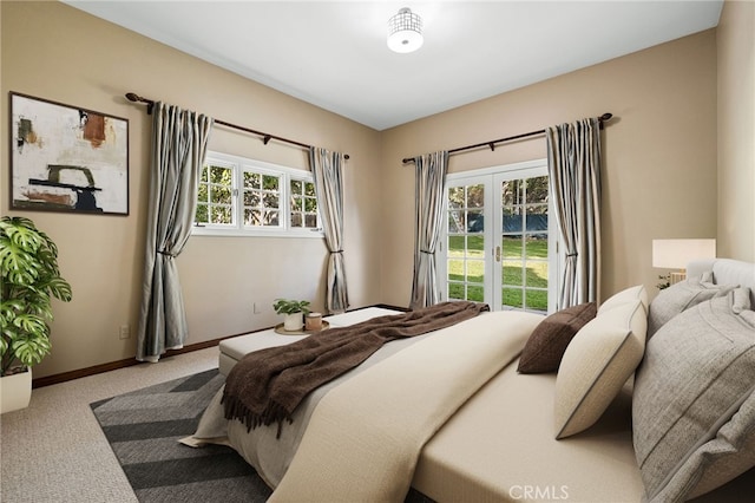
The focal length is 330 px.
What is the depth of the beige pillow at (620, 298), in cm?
158.6
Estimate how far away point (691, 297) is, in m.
1.289
